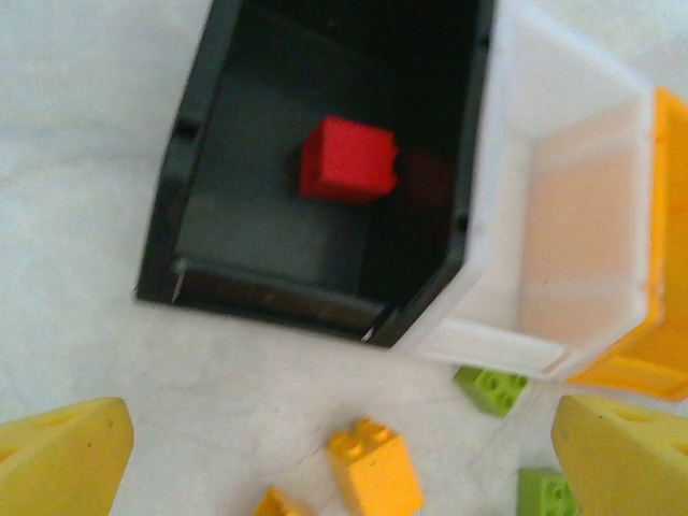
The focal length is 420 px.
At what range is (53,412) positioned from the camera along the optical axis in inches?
3.24

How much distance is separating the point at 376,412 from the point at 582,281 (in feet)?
0.468

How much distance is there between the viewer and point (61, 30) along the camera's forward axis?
193 mm

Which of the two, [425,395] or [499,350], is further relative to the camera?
[425,395]

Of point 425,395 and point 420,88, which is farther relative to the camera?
point 425,395

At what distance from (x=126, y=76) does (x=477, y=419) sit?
0.276m

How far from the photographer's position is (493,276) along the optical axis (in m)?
0.280

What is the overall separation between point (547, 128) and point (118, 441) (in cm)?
30.6

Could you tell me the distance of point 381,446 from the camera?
0.202m

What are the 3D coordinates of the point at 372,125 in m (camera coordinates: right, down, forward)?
(0.021, -0.081, 0.253)

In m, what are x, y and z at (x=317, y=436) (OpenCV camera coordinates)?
(-0.011, 0.094, 0.222)

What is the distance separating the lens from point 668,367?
301mm

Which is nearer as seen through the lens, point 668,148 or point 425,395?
point 425,395

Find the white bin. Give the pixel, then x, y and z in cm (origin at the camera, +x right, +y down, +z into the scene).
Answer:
(559, 214), at (14.4, -2.9, 27.3)

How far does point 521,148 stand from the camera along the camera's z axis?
304 mm

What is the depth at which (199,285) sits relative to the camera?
0.169 m

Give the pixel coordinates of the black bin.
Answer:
[205, 161]

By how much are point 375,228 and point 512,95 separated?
0.125m

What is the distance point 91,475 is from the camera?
80 millimetres
